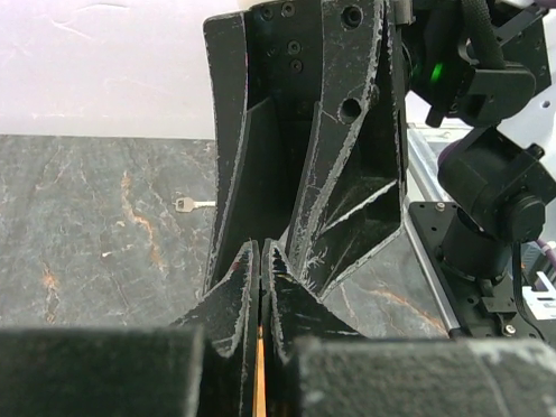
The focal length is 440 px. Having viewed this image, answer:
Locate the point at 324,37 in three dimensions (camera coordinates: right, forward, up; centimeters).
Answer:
(1.7, 15.8, 6.2)

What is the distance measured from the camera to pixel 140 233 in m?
0.467

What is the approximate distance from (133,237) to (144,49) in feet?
0.917

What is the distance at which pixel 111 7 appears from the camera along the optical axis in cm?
55.3

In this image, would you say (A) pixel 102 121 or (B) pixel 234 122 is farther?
(A) pixel 102 121

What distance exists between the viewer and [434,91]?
0.266 metres

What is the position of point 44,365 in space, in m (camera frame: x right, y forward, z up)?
(-0.017, 0.032, -0.012)

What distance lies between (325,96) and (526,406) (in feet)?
0.458

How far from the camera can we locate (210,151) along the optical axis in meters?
0.600

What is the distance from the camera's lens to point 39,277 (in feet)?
1.351

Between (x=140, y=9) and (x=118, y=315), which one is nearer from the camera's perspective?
(x=118, y=315)

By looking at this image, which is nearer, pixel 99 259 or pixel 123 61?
pixel 99 259

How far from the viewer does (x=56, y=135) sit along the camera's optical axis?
0.606 meters

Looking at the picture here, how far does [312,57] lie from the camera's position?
0.180m

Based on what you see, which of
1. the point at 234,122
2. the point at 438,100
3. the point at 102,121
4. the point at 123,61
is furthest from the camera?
the point at 102,121

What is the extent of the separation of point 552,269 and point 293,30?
16.82 inches

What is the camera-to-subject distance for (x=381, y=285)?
1.435ft

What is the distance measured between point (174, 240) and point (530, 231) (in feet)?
1.099

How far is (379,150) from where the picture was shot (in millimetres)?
182

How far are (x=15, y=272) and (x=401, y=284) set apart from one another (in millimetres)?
376

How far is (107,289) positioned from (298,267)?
0.311m

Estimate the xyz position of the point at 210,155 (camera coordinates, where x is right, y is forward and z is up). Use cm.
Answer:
(-9.2, 59.5, 7.3)

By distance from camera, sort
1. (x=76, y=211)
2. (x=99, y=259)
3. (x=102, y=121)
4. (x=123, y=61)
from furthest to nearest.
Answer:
(x=102, y=121)
(x=123, y=61)
(x=76, y=211)
(x=99, y=259)
